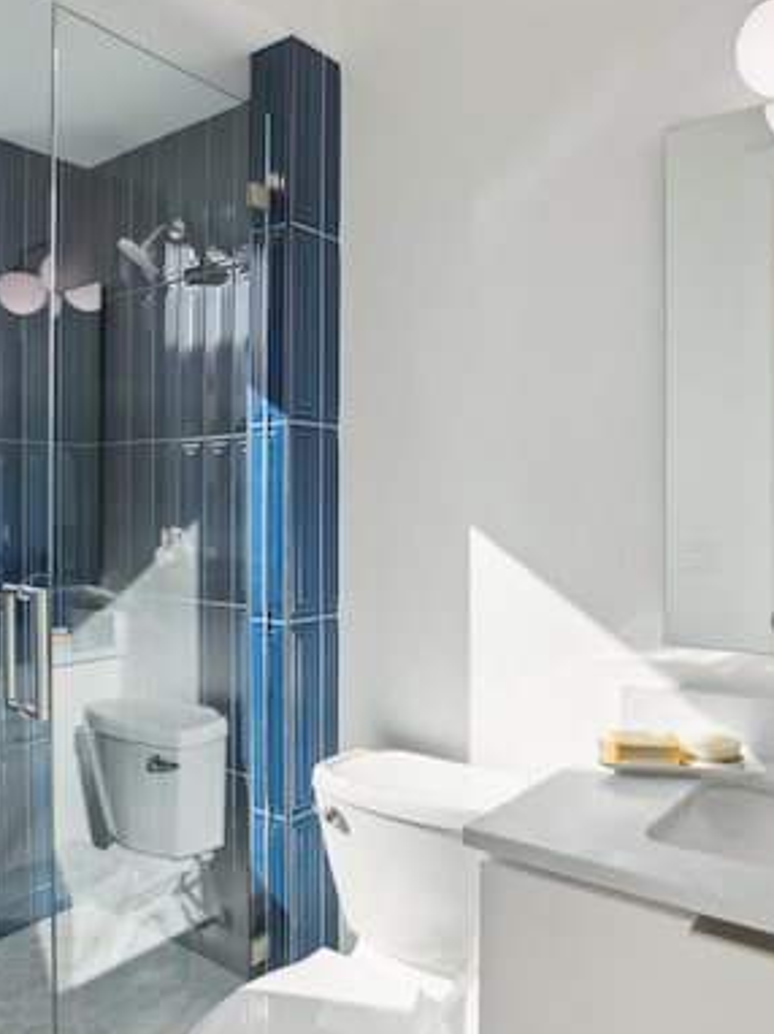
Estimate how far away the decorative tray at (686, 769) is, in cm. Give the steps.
Endpoints: (601, 768), (762, 764)
Physical span: about 26.4 cm
Span in pixels = sqrt((762 - 601)^2 + (768 - 764)^2) = 161 px
Focal length: about 820 px
Depth = focal length * physical span / span in pixels = 820 * 26.4 / 161 = 134.5 cm
